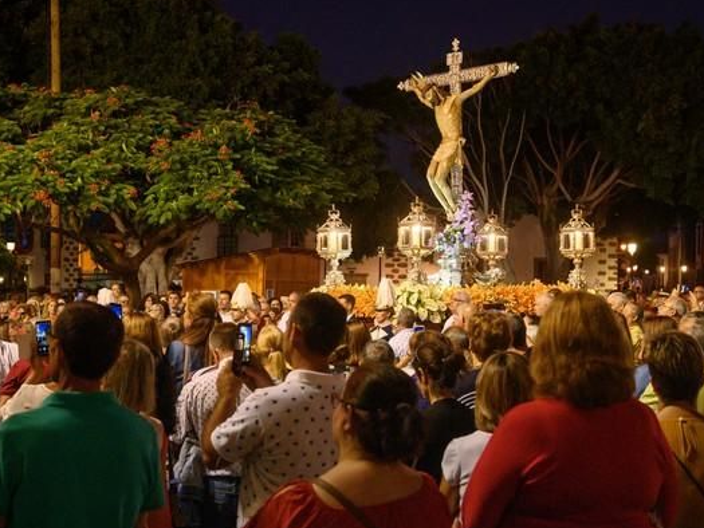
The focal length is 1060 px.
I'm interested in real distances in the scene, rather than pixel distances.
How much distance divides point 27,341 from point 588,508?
5.86 m

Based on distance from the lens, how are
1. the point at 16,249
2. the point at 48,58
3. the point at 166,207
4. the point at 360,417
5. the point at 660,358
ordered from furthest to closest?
the point at 16,249 → the point at 48,58 → the point at 166,207 → the point at 660,358 → the point at 360,417

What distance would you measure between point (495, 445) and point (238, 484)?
97.5 inches

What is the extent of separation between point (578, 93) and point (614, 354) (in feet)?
101

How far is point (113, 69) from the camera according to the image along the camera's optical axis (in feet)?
84.8

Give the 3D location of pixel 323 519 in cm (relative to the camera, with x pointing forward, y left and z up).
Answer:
(282, 7, -68)

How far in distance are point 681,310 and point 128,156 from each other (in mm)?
14706

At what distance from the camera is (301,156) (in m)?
24.4

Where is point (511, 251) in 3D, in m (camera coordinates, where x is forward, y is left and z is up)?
(38.85, -5.83, 0.47)

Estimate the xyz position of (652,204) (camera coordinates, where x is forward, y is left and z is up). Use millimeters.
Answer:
(37357, -10527, 2093)

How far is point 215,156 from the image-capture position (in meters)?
22.8

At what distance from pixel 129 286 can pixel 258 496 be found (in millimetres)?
21178

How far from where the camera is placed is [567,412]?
3268 mm

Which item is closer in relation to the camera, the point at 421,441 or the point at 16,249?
the point at 421,441

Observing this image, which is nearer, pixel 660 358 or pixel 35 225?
pixel 660 358

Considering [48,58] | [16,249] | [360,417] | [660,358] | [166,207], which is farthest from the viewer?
[16,249]

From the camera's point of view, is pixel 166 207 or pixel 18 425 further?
pixel 166 207

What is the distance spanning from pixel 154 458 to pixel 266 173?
784 inches

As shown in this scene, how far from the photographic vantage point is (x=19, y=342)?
8274 millimetres

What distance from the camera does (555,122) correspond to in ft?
112

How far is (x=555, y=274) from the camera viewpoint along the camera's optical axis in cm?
3487

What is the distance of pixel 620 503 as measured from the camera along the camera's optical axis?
10.7 ft

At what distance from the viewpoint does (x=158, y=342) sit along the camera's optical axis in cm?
647
